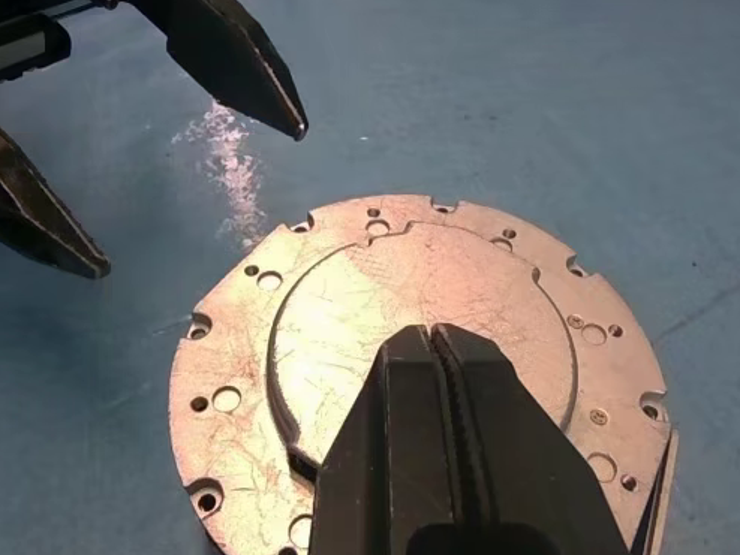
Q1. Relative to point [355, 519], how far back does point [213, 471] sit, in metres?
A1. roughly 0.039 metres

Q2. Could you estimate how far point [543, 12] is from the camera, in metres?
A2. roughly 0.301 metres

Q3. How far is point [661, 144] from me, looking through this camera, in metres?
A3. roughly 0.229 metres

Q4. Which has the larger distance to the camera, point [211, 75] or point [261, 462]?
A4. point [211, 75]

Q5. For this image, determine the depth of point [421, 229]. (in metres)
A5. roughly 0.131 metres

